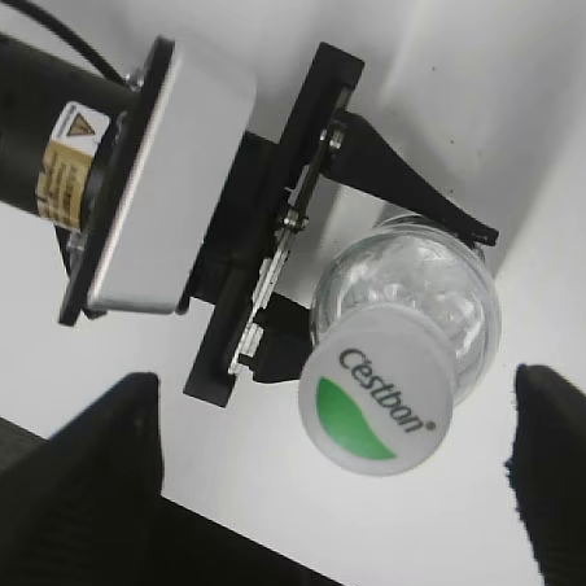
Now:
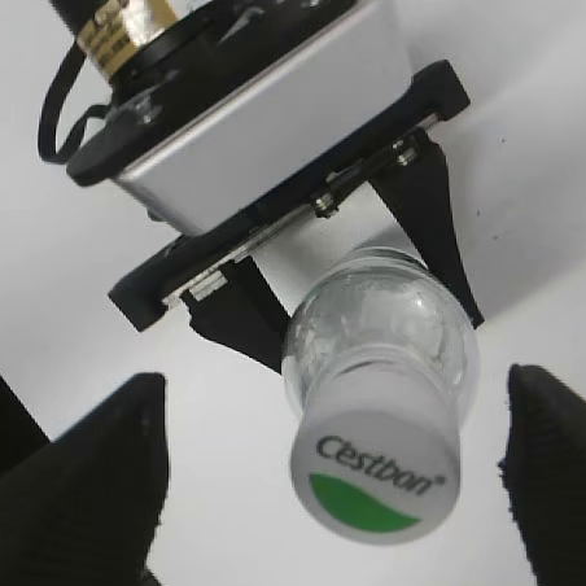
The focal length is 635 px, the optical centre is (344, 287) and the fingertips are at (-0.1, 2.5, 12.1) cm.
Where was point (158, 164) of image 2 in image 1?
[105, 276]
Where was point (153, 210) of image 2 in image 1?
[132, 311]
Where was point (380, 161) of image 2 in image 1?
[319, 157]
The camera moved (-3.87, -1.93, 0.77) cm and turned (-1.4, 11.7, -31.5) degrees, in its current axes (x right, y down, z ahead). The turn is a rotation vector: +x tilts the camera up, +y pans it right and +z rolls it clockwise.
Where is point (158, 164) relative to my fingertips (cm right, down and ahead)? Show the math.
Same point in image 1: (105, 276)
Lens distortion: small
With the camera's turn undone = (105, 276) rotated by (1.4, -11.7, 31.5) degrees = (0, 86)
Disparity in x = 0 - 158 = -158 px
Pixels from centre = 0 - 344 = -344 px
Depth = (focal length * move right - pixels from centre * move ahead) / disparity = (635 * (-3.87) - (-344) * 0.77) / (-158) = (-2457.45 - (-264.88)) / (-158) = -2192.57 / (-158) = 13.9 cm
Right of the camera = (x - centre x) * depth / focal length = (158 - 344) * 13.9 / 635 = -4.1 cm
Down from the camera = (y - centre y) * depth / focal length = (164 - 287) * 13.9 / 635 = -2.7 cm
Offset = (right, down, depth) - fingertips = (-4.1, -2.7, 13.9) - (-0.1, 2.5, 12.1) = (-4.0, -5.2, 1.8) cm
Between the fingers? no
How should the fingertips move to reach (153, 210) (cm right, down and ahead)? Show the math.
Same point in image 1: (132, 311)
Lens distortion: small
With the camera's turn undone = (132, 311) rotated by (1.4, -11.7, 31.5) degrees = (7, 135)
Disparity in x = 7 - 153 = -146 px
Pixels from centre = 7 - 344 = -337 px
Depth = (focal length * move right - pixels from centre * move ahead) / disparity = (635 * (-3.87) - (-337) * 0.77) / (-146) = (-2457.45 - (-259.49)) / (-146) = -2197.96 / (-146) = 15.1 cm
Right of the camera = (x - centre x) * depth / focal length = (153 - 344) * 15.1 / 635 = -4.5 cm
Down from the camera = (y - centre y) * depth / focal length = (210 - 287) * 15.1 / 635 = -1.8 cm
Offset = (right, down, depth) - fingertips = (-4.5, -1.8, 15.1) - (-0.1, 2.5, 12.1) = (-4.4, -4.3, 3.0) cm
Between the fingers? no
